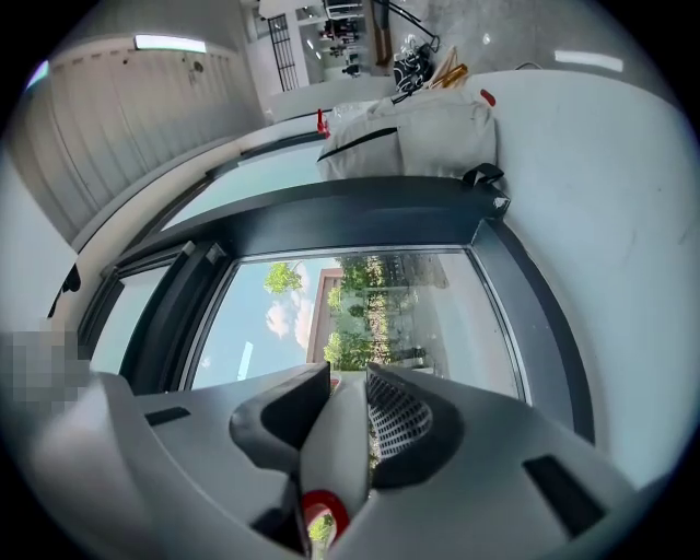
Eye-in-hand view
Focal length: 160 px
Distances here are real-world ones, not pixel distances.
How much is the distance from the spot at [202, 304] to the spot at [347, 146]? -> ~45.0 cm
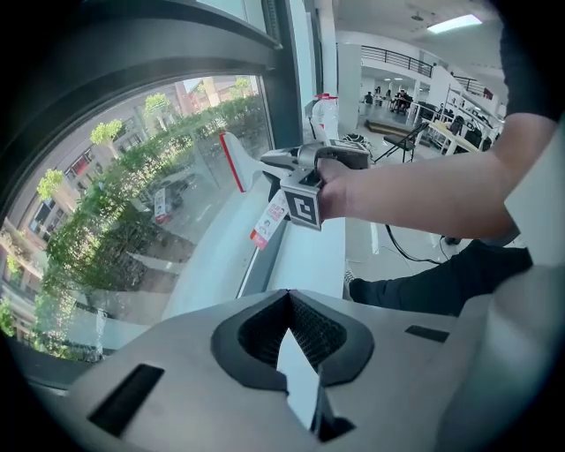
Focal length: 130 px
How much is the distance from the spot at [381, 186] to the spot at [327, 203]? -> ~6.5 cm
